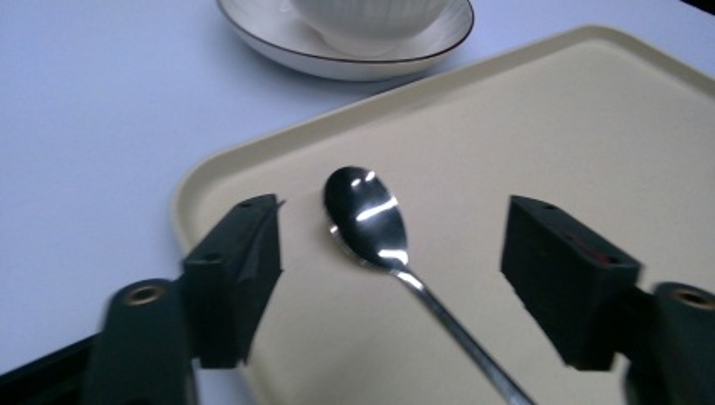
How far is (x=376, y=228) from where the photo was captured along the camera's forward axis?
0.539ft

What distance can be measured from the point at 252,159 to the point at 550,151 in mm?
178

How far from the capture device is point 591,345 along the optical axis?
0.234ft

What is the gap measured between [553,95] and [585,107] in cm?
2.3

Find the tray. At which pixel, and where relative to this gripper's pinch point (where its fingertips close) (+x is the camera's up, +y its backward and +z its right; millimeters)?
(548, 127), offset (57, -127, 117)

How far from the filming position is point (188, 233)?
0.155 metres

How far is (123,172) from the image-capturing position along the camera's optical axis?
7.22 inches

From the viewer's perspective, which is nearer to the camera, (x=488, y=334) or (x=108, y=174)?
(x=488, y=334)

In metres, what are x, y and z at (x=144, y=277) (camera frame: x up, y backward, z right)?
(-0.031, -0.152, -0.089)

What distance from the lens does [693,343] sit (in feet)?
0.176

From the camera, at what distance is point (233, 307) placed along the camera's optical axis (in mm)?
68

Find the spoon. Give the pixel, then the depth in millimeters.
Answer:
(366, 216), 165 millimeters

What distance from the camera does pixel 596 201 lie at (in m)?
0.205

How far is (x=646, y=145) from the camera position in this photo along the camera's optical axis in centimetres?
24.1

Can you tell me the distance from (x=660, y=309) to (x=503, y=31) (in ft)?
1.043

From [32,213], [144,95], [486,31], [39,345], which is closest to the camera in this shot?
[39,345]

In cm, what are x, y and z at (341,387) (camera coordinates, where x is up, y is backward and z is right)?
(-6.7, -13.3, -0.6)

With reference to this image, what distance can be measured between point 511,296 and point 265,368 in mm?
109

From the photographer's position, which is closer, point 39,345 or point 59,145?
point 39,345
